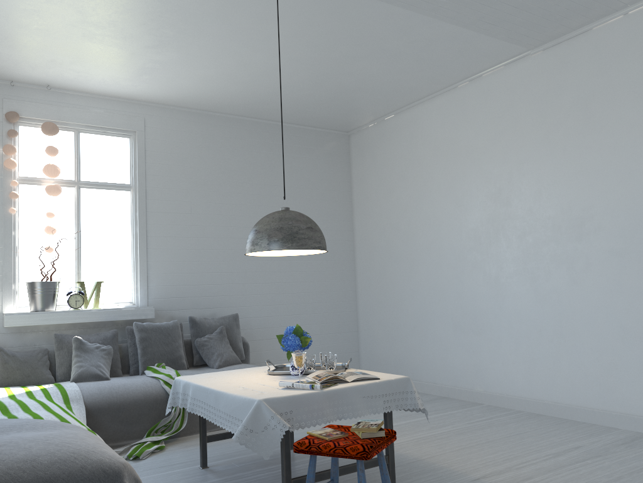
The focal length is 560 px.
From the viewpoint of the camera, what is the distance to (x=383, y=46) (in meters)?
5.46

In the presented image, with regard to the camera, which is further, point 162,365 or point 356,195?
point 356,195

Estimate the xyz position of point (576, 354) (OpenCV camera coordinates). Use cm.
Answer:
(241, 97, 528)

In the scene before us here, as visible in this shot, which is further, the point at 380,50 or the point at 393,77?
the point at 393,77

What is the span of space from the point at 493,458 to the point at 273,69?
4.29m

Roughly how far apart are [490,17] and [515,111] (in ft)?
4.04

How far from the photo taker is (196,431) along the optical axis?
17.4 ft

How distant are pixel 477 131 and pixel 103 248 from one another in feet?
14.7

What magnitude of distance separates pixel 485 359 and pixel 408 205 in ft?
7.24

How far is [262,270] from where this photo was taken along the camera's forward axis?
292 inches

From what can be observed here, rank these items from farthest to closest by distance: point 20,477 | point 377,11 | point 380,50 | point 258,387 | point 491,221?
point 491,221, point 380,50, point 377,11, point 258,387, point 20,477

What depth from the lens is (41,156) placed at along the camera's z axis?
6.13m

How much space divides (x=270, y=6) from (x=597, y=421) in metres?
4.65

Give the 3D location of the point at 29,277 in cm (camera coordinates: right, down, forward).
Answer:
(-312, 27, 596)

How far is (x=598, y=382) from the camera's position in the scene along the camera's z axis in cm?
509

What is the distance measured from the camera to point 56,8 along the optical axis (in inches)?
178

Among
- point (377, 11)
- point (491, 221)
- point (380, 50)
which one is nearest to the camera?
point (377, 11)

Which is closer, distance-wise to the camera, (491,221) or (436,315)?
(491,221)

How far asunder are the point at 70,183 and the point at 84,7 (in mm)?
2290

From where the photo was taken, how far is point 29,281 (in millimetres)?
5962

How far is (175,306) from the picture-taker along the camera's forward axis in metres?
6.73

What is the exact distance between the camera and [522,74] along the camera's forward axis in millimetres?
5801

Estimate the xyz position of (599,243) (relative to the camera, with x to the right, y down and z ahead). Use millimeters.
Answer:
(2546, -72, 5089)
